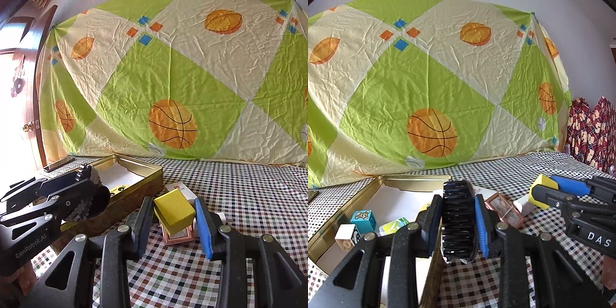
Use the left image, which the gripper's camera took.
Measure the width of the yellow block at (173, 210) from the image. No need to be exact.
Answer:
approx. 0.03 m
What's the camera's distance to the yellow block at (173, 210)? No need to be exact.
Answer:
approx. 0.11 m
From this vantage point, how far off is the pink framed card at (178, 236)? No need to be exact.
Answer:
approx. 0.18 m
